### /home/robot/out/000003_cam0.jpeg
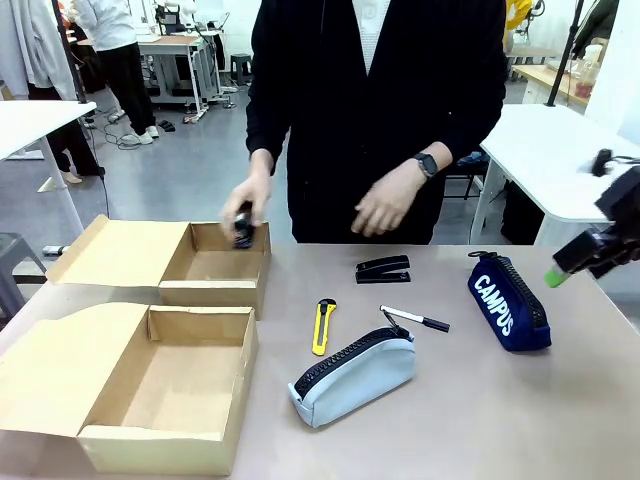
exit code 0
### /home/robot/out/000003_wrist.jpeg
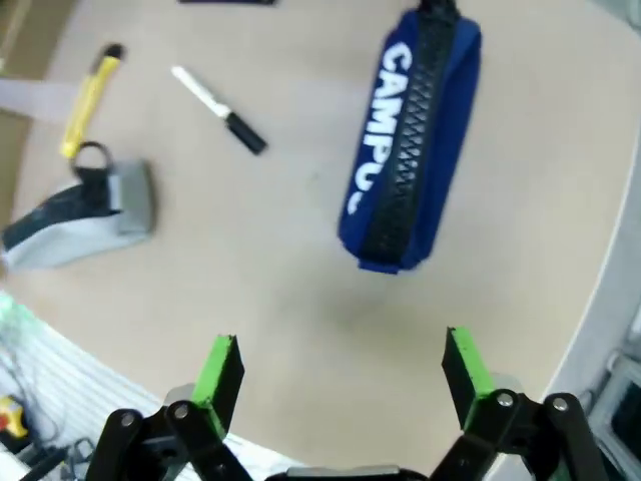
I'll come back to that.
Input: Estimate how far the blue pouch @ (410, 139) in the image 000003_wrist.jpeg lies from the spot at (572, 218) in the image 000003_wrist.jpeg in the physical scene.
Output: The distance is about 19.9 cm.
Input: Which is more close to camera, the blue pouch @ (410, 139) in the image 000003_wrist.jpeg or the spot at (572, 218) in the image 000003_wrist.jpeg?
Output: The closer one is the blue pouch @ (410, 139) in the image 000003_wrist.jpeg.
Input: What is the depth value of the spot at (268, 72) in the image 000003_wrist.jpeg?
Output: About 31.8 cm from the camera.
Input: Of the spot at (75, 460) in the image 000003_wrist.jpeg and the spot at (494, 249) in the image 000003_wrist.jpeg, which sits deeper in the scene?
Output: The spot at (75, 460) in the image 000003_wrist.jpeg is more distant.
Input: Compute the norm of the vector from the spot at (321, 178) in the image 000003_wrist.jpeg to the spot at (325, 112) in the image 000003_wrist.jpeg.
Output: Just about 6.1 cm.
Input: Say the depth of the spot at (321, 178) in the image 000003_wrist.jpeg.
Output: Depth: 32.1 cm.
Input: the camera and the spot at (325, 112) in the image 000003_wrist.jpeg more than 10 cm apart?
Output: yep
